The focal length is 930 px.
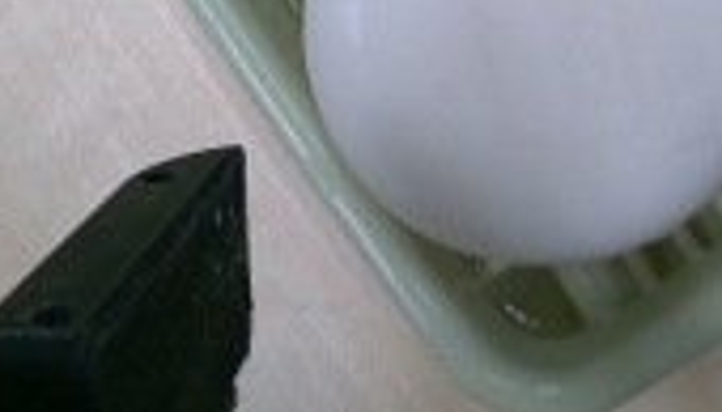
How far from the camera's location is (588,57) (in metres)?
0.114

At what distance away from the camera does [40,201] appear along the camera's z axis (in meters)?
0.190

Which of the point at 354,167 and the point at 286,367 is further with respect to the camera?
the point at 286,367

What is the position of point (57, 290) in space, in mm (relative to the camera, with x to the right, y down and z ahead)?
(-23, 6, 74)

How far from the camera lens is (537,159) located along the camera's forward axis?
11.8cm

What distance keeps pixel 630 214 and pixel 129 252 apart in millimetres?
67

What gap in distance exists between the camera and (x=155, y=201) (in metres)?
0.088

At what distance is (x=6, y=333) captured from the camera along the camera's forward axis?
0.226ft

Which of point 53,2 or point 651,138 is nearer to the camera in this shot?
point 651,138

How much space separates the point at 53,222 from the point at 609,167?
0.118 meters

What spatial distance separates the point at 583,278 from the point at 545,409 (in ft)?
0.071

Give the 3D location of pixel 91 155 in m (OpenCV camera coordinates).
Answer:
(-0.052, -0.010, 0.186)

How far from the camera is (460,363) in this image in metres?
0.146

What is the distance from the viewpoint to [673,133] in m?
0.114

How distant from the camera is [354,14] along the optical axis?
0.390 feet

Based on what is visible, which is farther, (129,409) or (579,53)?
(579,53)

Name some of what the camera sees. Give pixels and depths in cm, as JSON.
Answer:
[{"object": "round white soap bar", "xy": [549, 19], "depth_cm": 11.4}]

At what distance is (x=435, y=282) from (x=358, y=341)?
41 mm
